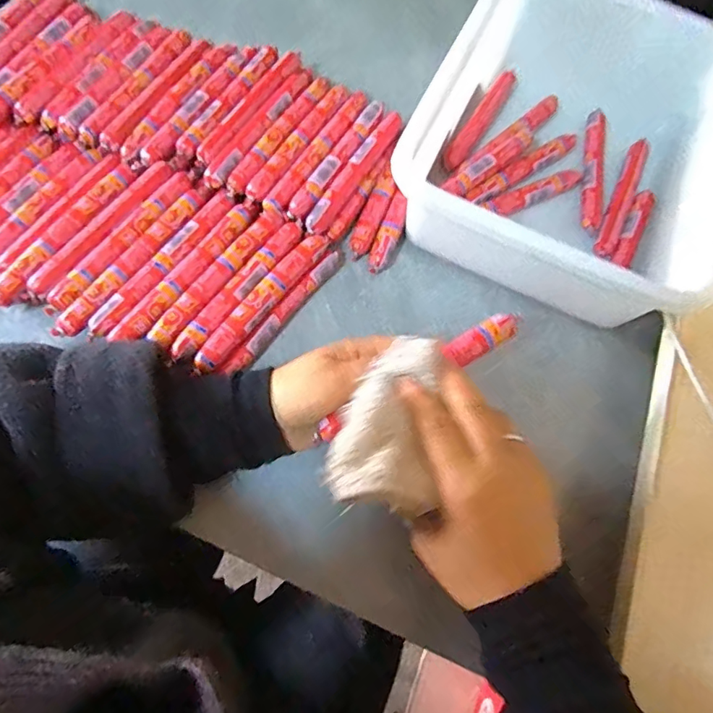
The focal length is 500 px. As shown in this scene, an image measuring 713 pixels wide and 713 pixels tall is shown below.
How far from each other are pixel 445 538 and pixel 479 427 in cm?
6.2

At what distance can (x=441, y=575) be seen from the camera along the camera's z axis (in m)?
0.27

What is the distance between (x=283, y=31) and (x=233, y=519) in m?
0.52

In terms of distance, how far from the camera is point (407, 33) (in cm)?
59.7

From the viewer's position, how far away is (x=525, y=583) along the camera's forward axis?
255 millimetres

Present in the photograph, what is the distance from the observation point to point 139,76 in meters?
0.47

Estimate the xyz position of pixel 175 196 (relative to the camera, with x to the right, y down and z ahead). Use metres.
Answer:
(-0.154, -0.136, 0.425)

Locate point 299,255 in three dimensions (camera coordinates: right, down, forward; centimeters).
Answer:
(-4.8, -8.3, 41.3)

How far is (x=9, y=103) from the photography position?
449 mm

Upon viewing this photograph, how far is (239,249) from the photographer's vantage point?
1.354 feet

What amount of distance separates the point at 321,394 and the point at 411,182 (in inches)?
7.19

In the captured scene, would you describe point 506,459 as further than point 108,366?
No

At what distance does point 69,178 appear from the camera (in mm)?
439

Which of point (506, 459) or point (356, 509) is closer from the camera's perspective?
point (506, 459)

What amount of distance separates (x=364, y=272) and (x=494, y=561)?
0.894 ft

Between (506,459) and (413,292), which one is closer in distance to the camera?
(506,459)

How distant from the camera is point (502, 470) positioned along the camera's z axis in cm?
26.8

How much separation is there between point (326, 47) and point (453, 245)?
0.31 metres

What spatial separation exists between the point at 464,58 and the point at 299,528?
0.41 m

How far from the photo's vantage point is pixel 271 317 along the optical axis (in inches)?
16.17

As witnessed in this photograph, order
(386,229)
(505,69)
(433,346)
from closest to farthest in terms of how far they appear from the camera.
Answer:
(433,346) → (386,229) → (505,69)

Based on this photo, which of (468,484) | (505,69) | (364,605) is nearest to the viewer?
(468,484)

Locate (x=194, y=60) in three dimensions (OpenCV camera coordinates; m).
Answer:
(-0.155, -0.282, 0.476)
